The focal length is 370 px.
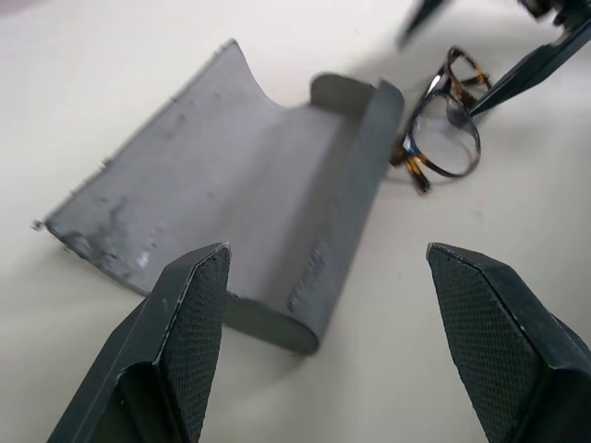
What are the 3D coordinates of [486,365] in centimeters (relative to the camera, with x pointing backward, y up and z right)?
(-7.3, -2.9, 3.8)

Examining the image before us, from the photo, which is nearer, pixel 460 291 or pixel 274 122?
pixel 460 291

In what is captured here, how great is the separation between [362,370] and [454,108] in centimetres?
17.0

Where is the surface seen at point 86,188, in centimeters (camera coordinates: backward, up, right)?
(-15.1, 1.4, -8.8)

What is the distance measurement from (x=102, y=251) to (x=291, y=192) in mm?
91

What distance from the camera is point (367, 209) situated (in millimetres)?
161

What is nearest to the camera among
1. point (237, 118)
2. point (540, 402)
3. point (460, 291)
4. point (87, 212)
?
point (540, 402)

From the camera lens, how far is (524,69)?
0.195 meters

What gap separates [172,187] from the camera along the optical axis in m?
0.187

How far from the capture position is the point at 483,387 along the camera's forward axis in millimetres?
74

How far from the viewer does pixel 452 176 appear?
0.193 m

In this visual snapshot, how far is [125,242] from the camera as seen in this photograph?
0.162 m

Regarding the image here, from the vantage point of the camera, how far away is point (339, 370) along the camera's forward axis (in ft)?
0.428

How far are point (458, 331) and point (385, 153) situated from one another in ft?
0.367

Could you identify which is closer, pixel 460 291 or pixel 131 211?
pixel 460 291

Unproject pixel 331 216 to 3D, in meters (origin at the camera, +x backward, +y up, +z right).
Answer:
(-0.138, 0.002, 0.013)

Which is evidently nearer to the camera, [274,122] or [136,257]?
[136,257]

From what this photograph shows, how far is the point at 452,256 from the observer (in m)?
0.088

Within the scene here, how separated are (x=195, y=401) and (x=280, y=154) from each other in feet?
0.518

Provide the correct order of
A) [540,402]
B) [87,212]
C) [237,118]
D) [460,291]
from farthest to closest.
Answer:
1. [237,118]
2. [87,212]
3. [460,291]
4. [540,402]

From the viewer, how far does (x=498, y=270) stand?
75 mm

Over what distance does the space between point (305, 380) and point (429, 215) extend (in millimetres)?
100

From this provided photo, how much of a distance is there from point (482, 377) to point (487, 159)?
0.519ft
